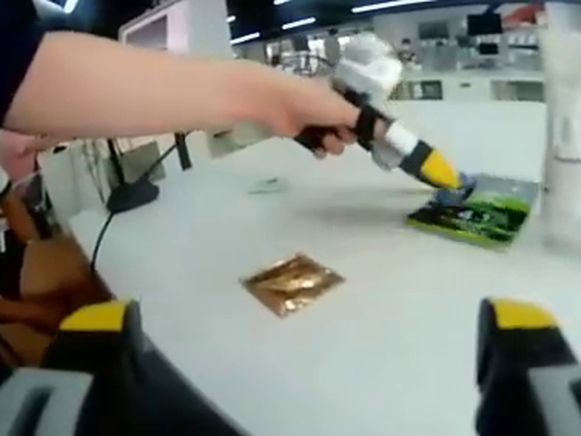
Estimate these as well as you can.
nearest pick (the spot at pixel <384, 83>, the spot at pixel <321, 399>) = The spot at pixel <321, 399>
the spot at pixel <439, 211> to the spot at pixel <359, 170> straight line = 19.3 cm
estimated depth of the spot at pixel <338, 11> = 421.3 cm
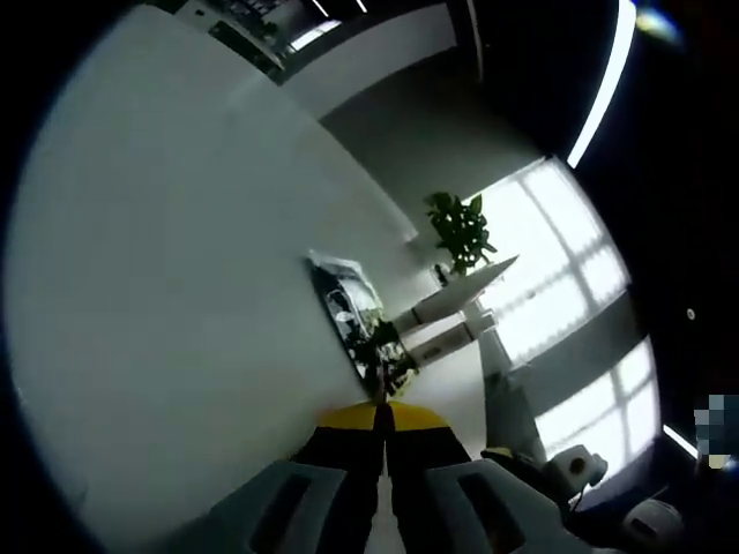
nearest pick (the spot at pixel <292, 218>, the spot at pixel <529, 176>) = The spot at pixel <292, 218>
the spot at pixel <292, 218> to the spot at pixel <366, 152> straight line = 274.2 cm
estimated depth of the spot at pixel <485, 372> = 211.6 cm
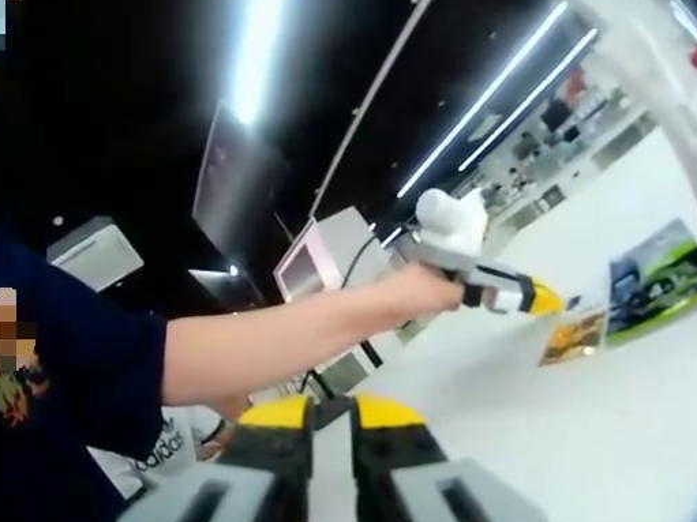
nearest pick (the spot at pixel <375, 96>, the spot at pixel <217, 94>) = The spot at pixel <217, 94>
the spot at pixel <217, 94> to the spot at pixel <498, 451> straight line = 257.9 cm
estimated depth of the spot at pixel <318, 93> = 251.5 cm
